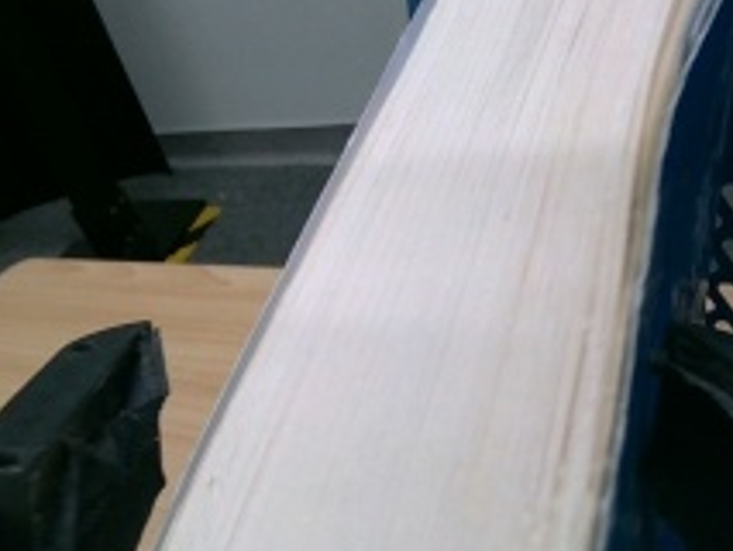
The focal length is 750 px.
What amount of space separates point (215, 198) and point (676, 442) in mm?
1722

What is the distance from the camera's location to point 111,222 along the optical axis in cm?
159.2

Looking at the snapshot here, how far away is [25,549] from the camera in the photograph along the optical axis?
0.06 m

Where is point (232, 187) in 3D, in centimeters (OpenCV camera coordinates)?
(-31.7, -20.5, 176.3)

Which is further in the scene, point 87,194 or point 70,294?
point 87,194

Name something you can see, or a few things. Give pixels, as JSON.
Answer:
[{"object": "upright book", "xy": [459, 335]}]

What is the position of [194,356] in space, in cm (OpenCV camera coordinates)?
(-10.4, 4.9, 44.6)

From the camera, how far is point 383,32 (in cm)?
153.1

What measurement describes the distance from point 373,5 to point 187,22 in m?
0.42

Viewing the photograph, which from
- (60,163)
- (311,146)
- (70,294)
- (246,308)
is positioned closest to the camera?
(246,308)

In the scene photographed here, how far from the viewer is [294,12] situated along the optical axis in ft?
5.10

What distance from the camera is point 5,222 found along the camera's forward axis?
1.79 meters

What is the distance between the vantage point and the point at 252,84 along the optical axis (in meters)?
1.70

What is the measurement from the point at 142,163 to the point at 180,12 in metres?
0.34

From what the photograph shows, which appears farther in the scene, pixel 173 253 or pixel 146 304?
pixel 173 253

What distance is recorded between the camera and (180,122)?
6.002ft

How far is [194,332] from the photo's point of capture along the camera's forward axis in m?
0.46

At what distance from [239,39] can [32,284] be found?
3.915 ft
